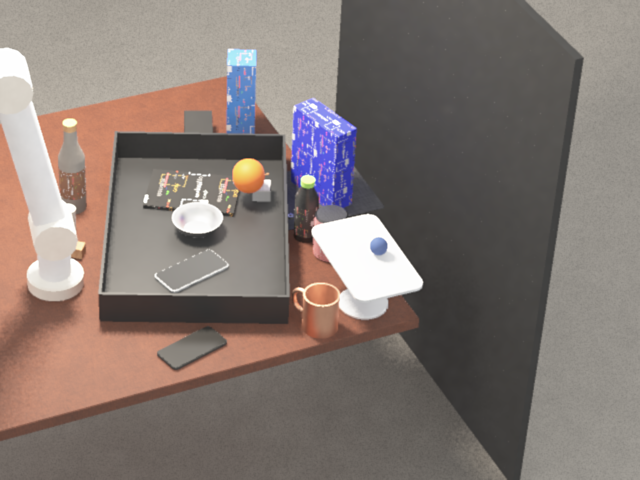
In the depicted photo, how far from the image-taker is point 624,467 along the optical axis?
4563mm

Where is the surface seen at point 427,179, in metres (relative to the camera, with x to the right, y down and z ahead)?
(0.260, -0.146, 4.538)

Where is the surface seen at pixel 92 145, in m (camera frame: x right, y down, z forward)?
(-0.543, -0.225, 4.474)

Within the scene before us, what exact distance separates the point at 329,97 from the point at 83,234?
5.721 ft

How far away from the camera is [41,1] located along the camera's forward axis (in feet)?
20.26

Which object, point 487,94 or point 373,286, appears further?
point 487,94

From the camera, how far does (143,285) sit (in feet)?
13.33

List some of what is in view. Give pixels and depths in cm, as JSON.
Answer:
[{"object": "bottle", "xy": [72, 168], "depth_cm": 417.9}, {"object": "bowl", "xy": [197, 219], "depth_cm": 424.7}]

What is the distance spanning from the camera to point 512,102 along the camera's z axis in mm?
4045

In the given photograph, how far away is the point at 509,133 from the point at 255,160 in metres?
0.59

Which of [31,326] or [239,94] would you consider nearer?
[31,326]

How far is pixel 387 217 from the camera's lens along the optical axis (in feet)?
15.80

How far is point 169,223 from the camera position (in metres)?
4.24

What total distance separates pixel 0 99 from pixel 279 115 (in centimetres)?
209.1

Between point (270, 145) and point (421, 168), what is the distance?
0.39m

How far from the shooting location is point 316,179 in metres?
4.30

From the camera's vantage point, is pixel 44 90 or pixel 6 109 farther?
pixel 44 90

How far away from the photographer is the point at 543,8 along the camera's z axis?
20.591ft
